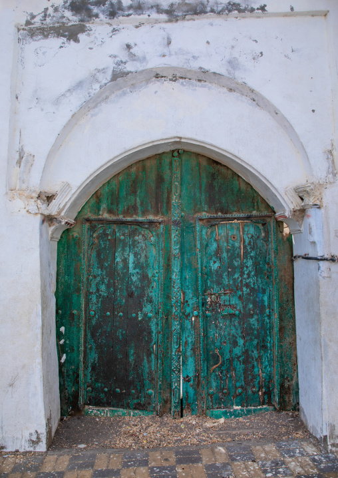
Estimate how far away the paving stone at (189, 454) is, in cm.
246.5
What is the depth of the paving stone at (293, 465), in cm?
231.4
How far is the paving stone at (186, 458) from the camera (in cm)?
239.8
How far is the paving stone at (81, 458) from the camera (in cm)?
243.6
